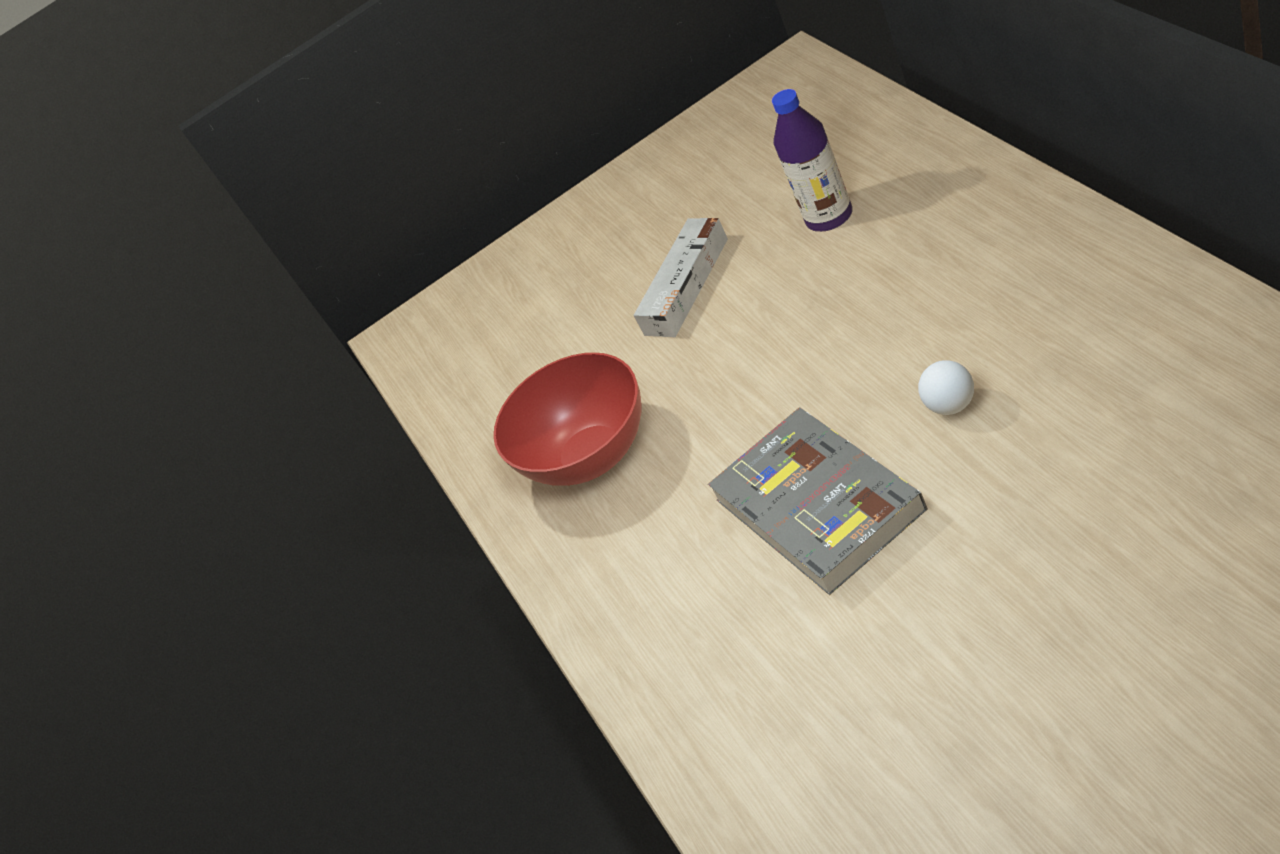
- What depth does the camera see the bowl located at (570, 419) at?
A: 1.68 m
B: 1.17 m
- A
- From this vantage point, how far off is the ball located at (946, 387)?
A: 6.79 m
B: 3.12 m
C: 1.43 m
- C
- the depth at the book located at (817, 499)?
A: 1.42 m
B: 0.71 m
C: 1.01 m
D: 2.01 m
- A
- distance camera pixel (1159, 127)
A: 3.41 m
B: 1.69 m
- B
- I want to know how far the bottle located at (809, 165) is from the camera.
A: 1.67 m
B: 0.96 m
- A
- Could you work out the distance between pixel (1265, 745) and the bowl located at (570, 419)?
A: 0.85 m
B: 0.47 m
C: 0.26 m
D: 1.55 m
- A
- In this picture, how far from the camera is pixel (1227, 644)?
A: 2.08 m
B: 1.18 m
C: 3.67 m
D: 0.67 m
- B
